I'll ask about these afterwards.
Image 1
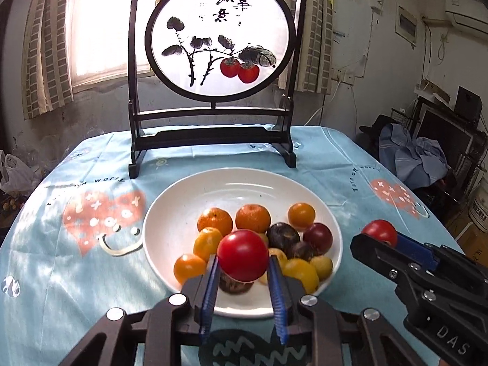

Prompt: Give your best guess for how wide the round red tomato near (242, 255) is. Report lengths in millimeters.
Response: 27

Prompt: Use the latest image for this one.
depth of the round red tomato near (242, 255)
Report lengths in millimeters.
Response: 107

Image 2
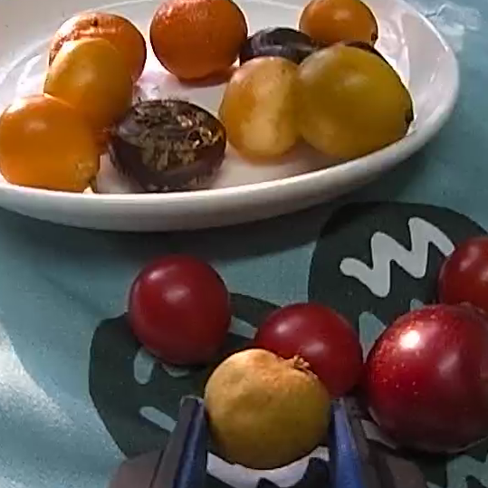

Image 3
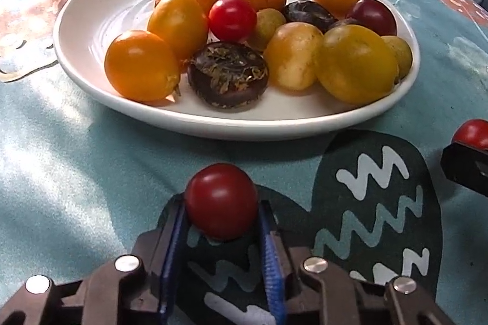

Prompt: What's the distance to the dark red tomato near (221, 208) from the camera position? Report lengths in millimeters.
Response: 106

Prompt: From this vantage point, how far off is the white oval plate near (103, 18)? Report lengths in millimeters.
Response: 209

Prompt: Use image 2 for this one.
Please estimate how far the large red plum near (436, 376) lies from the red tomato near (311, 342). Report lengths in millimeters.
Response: 34

